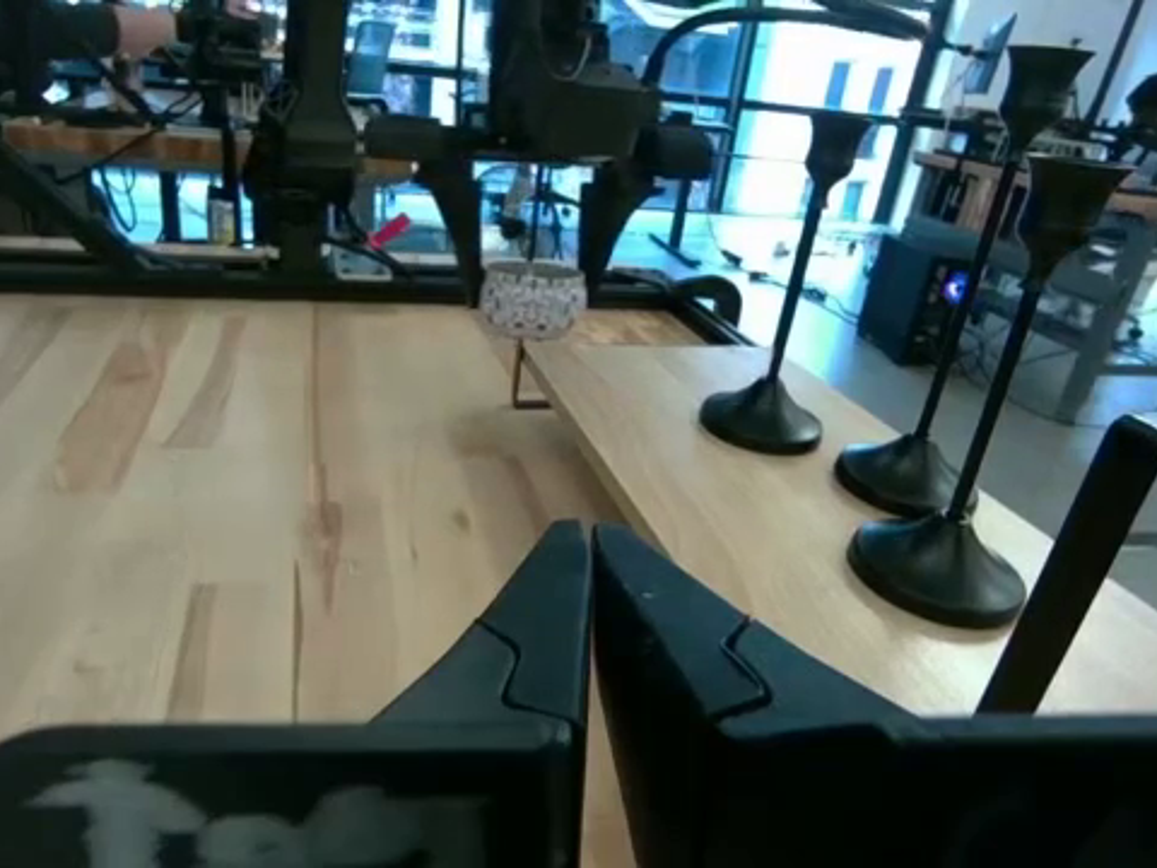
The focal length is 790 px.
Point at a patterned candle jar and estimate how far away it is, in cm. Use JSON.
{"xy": [531, 290], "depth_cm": 41.8}
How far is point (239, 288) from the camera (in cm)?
69.9
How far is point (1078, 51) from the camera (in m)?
0.314
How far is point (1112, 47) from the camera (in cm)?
348.4
